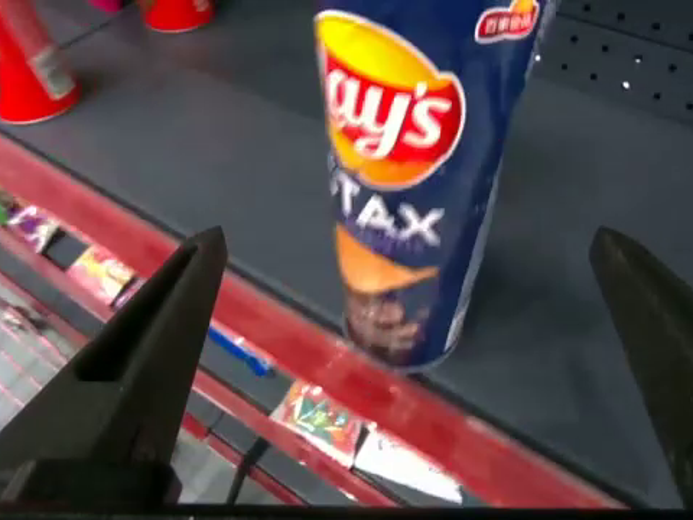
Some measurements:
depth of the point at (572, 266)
0.286 metres.
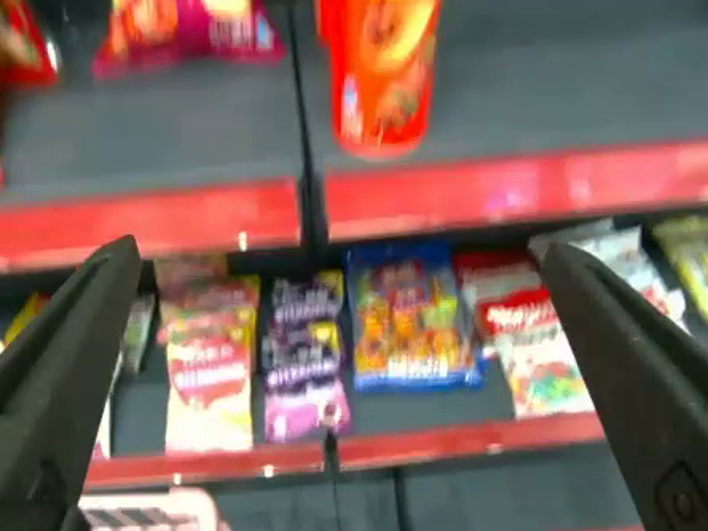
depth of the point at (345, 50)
0.312 metres.
